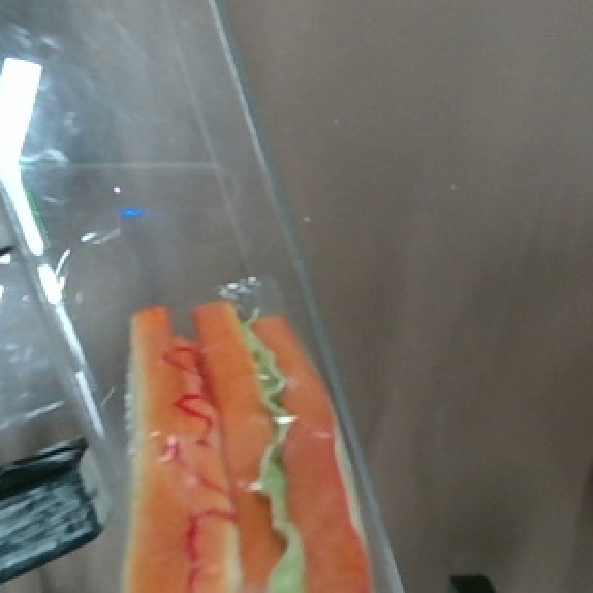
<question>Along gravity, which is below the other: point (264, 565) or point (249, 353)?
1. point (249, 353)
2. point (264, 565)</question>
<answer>1</answer>
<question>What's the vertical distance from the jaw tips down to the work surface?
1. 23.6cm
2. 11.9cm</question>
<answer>1</answer>
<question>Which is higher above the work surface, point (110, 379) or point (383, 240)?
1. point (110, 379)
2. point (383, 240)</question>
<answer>1</answer>
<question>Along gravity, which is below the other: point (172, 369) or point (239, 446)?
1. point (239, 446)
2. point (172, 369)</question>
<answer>2</answer>
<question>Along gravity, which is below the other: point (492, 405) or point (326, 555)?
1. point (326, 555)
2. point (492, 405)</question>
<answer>2</answer>
